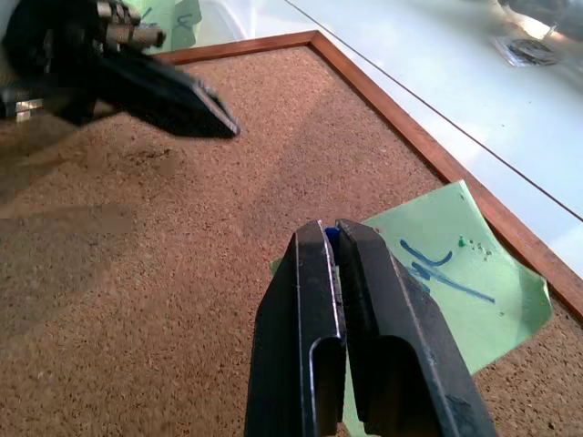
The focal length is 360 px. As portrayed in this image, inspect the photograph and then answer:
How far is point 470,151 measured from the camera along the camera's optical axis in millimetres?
224

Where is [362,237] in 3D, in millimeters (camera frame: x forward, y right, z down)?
(85, 18, 5)

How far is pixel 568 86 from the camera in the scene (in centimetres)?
27.0

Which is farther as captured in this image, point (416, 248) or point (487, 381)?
point (416, 248)

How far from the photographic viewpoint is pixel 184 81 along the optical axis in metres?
0.16

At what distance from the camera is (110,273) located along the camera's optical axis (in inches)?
6.26

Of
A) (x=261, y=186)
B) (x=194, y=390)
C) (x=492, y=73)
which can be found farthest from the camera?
(x=492, y=73)

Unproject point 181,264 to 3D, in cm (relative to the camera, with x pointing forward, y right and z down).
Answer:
(16.5, -4.8, 2.1)

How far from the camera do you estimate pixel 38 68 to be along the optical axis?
0.15m

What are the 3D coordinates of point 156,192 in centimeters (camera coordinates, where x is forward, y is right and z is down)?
(19.1, -7.0, -1.4)

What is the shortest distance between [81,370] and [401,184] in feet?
0.59

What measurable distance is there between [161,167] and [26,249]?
76 mm

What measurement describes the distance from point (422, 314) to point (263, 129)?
187mm

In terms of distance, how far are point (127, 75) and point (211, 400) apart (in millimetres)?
137

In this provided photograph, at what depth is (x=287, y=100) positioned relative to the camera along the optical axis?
0.836 ft

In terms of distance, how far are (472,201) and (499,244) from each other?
25mm

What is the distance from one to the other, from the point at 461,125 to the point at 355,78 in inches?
3.43

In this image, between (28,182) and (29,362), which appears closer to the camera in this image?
(29,362)

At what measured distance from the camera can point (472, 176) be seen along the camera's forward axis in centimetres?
21.5

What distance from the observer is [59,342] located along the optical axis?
0.14m

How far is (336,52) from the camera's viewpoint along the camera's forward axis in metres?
0.29

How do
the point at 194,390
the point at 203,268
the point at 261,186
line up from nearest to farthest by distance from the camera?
the point at 194,390 → the point at 203,268 → the point at 261,186

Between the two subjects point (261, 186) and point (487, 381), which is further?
point (261, 186)
